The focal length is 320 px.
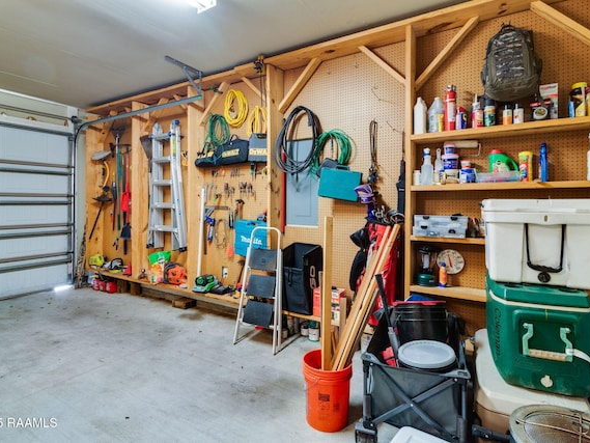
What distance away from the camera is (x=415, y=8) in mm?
2593

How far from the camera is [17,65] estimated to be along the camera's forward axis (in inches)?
148

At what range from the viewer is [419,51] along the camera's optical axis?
9.38ft

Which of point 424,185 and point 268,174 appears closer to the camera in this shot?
point 424,185

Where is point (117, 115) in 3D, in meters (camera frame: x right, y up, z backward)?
(-2.58, 1.54, -4.71)

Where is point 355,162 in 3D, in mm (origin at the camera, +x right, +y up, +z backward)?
(596, 587, -3200)

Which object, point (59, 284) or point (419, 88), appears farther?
point (59, 284)

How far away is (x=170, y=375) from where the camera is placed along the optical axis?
2530 mm

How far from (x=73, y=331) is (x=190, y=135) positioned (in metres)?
2.60

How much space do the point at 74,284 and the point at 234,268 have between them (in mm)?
3201

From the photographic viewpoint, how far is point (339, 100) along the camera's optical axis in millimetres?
3273

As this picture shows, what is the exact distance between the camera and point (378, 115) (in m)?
3.06

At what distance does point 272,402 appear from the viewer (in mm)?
2192

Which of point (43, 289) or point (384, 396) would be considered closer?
point (384, 396)

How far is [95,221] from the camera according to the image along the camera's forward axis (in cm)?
556

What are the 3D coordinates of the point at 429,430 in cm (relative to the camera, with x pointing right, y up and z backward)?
(70, -108, -167)

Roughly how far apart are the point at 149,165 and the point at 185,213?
3.59ft

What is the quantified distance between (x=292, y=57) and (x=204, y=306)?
3.16 m

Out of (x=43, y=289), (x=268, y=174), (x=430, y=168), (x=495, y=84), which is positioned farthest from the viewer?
(x=43, y=289)

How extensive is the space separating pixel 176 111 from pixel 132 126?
0.87 m

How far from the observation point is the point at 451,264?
2740mm

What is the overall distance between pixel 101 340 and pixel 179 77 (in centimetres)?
314

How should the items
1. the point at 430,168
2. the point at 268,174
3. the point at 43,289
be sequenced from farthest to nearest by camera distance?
1. the point at 43,289
2. the point at 268,174
3. the point at 430,168
